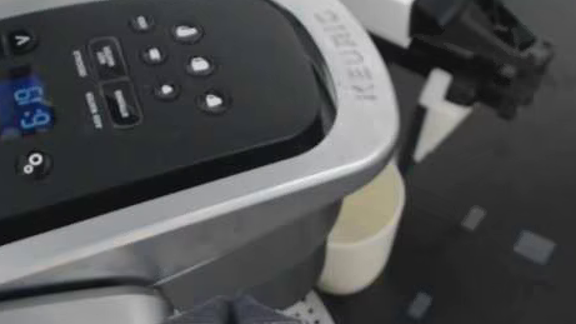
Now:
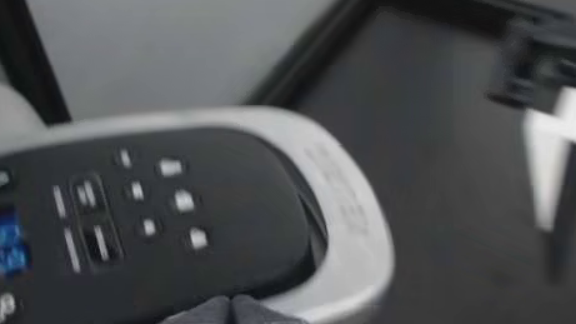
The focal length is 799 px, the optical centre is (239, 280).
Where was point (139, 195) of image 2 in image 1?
[156, 58]
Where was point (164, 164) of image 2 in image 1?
[180, 30]
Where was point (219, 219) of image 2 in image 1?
[233, 84]
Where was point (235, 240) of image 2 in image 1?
[249, 103]
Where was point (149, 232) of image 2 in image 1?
[167, 92]
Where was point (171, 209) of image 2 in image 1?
[188, 72]
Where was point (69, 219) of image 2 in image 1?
[90, 80]
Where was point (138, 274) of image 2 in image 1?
[157, 134]
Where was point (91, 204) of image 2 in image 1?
[111, 66]
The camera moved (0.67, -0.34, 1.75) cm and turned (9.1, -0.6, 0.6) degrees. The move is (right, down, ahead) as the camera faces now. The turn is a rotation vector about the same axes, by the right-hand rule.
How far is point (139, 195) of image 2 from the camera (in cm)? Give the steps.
In image 1: (156, 58)
Lens distortion: small
Without the rotation = (156, 58) rotated by (-9.1, 0.6, -0.6) degrees = (165, 191)
Shift in x = 165 − 139 = 26 px
Pixels from centre = 165 − 239 = -74 px
Depth = (focal length × move right − pixels from centre × move ahead) ÷ shift = (799 × 0.67 − (-74) × 1.75) ÷ 26 = (535.33 − (-129.5)) ÷ 26 = 664.83 ÷ 26 = 25.6 cm
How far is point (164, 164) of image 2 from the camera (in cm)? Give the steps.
In image 1: (180, 30)
Lens distortion: small
Without the rotation = (180, 30) rotated by (-9.1, 0.6, -0.6) degrees = (188, 164)
Shift in x = 188 − 164 = 24 px
Pixels from centre = 188 − 239 = -51 px
Depth = (focal length × move right − pixels from centre × move ahead) ÷ shift = (799 × 0.67 − (-51) × 1.75) ÷ 24 = (535.33 − (-89.25)) ÷ 24 = 624.58 ÷ 24 = 26.0 cm
